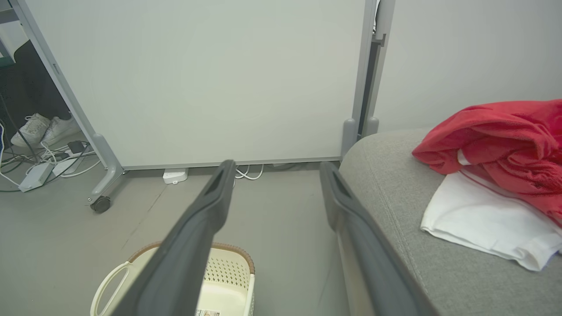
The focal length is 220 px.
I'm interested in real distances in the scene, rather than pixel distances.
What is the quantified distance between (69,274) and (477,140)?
1010 mm

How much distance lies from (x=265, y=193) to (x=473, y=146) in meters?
0.642

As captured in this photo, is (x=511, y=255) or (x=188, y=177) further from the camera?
(x=188, y=177)

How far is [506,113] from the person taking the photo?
0.229 metres

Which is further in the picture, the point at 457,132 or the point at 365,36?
the point at 365,36

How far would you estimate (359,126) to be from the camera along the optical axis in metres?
0.782

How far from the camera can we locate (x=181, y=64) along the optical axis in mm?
654

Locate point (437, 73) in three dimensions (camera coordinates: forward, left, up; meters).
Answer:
(0.645, -0.489, 0.255)

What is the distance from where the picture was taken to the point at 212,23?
590 mm

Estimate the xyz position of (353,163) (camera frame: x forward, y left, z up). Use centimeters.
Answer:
(43.6, -15.1, -1.5)

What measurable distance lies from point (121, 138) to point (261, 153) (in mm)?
541

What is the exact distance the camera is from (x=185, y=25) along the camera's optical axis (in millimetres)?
593

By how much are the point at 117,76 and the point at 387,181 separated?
32.60 inches

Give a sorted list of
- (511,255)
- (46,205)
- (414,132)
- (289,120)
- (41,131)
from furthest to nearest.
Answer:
(41,131) → (46,205) → (289,120) → (414,132) → (511,255)

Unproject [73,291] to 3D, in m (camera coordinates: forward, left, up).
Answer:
(0.560, 0.570, -0.377)

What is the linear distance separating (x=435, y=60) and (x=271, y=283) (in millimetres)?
789

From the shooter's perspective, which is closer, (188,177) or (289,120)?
(289,120)

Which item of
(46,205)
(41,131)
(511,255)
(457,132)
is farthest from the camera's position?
(41,131)

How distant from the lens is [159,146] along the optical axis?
2.742ft

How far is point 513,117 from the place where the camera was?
21.9 cm

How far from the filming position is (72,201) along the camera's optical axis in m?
0.859

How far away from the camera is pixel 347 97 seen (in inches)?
27.66

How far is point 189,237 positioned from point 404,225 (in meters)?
0.286
